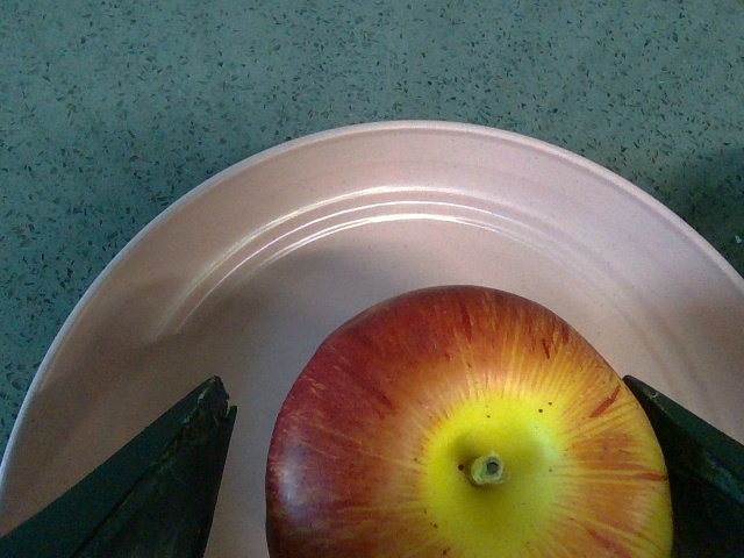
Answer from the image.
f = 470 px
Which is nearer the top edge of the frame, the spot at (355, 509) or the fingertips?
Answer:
the fingertips
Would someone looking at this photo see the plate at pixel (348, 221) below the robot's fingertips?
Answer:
no
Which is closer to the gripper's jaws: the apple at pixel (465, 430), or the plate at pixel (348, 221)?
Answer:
the apple
